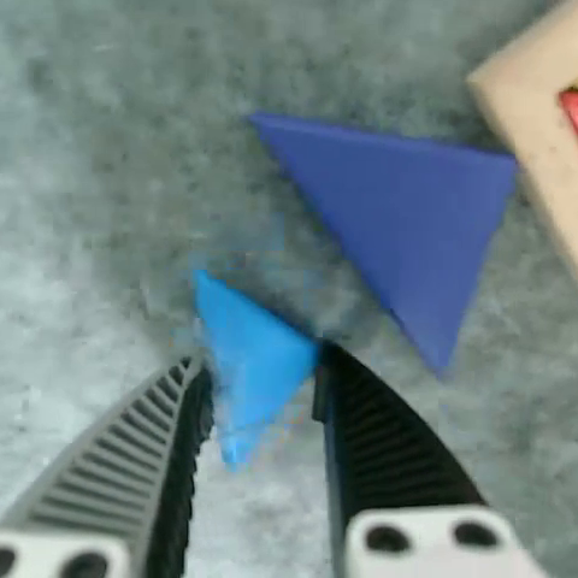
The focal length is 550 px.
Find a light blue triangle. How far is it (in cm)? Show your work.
Position in the image: (249, 354)
Edge pixels: (213, 371), (317, 352)
Span in pixels = √((317 - 213)² + (371 - 352)²) = 106 px
Actual span ≈ 2.3 cm
Depth = focal length · actual span / span in pixels = 550 · 2.3 / 106 = 11.9 cm
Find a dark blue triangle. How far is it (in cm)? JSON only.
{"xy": [405, 222], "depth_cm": 10.1}
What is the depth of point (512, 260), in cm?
11.1
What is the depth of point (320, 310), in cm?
11.6
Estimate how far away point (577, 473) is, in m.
0.14
